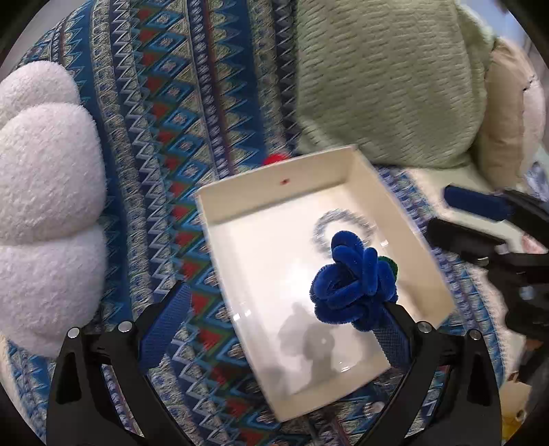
Q1. Tell me the distance from the viewpoint to pixel 343,200. Use m.
A1. about 0.236 m

Q2. Tell me the distance from the viewpoint to pixel 335,378. Use m.
A2. about 0.143 m

Q3. Tell me the distance from the viewpoint to pixel 314,59. Use m.
A3. about 0.183 m

Q4. Tell me the distance from the viewpoint to pixel 212,219. Use m.
A4. about 0.208 m

